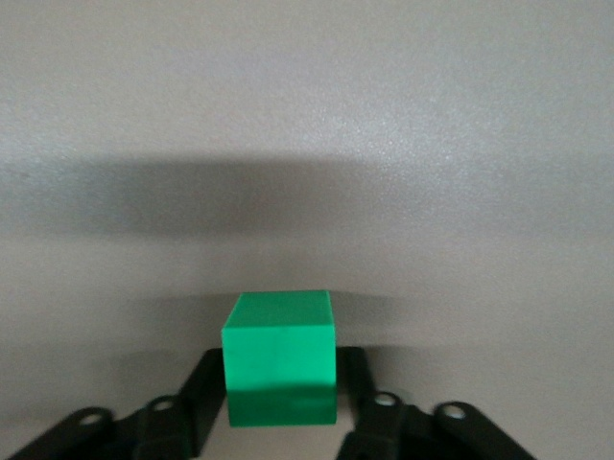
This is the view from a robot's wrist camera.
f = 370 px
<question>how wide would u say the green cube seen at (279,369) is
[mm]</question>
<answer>Somewhere near 35 mm.</answer>
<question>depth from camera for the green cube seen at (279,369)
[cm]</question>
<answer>The green cube seen at (279,369) sits about 11 cm away.</answer>
